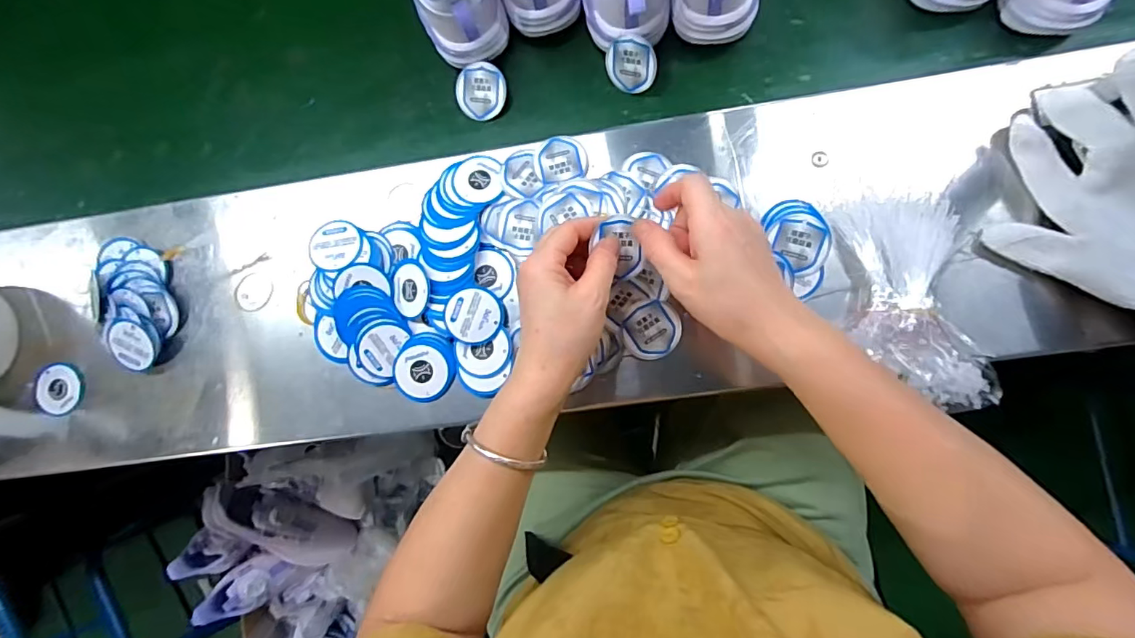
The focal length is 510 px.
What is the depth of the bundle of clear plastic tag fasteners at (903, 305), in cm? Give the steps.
Endpoints: (894, 198), (948, 412)
Physical size ≈ 17.1 cm
Size in the image = sqrt((948 - 894)^2 + (412 - 198)^2) = 221 px
Distance = focal length * physical size / size in the image = 510 * 17.1 / 221 = 39.5 cm
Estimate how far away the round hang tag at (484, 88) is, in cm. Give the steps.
Endpoints: (481, 61), (481, 122)
Physical size ≈ 5.6 cm
Size in the image = 122 - 61 = 61 px
Distance = focal length * physical size / size in the image = 510 * 5.6 / 61 = 46.8 cm
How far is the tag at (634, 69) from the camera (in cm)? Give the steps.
Endpoints: (631, 36), (631, 94)
Physical size ≈ 5.2 cm
Size in the image = 94 - 36 = 58 px
Distance = focal length * physical size / size in the image = 510 * 5.2 / 58 = 45.7 cm
